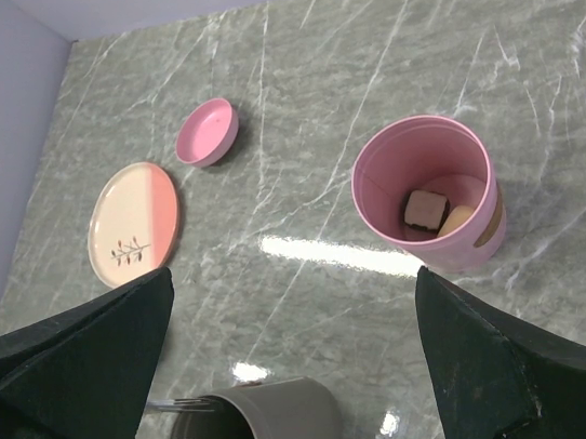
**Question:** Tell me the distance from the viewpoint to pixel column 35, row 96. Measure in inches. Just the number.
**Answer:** 36.7

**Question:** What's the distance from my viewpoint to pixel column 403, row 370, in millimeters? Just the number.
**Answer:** 442

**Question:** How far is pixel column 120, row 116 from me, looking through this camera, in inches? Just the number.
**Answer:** 31.6

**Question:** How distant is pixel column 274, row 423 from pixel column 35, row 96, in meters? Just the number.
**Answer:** 0.899

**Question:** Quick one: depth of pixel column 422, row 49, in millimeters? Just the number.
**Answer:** 515

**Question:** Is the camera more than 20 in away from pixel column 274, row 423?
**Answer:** no

